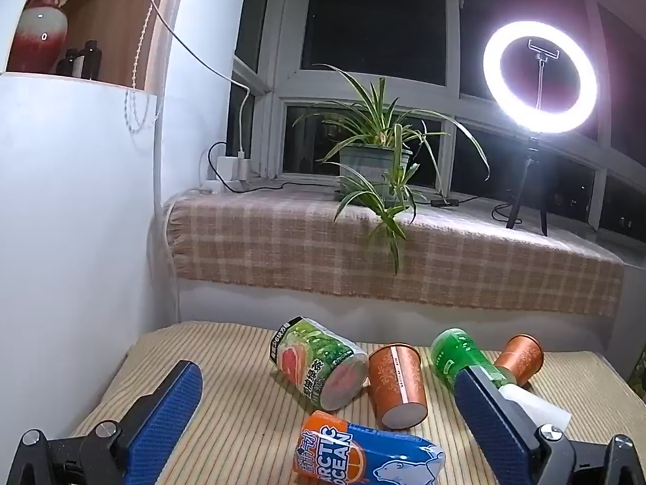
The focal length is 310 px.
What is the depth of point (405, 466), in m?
0.208
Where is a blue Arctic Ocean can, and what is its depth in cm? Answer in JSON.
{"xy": [369, 457], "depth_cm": 22.0}
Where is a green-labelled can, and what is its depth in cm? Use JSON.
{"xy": [320, 369], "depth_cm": 31.5}
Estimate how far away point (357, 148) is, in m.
0.539
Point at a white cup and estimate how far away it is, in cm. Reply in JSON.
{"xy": [539, 407], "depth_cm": 24.9}
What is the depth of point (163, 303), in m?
0.532
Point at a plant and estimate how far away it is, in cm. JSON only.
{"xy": [377, 163], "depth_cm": 54.2}
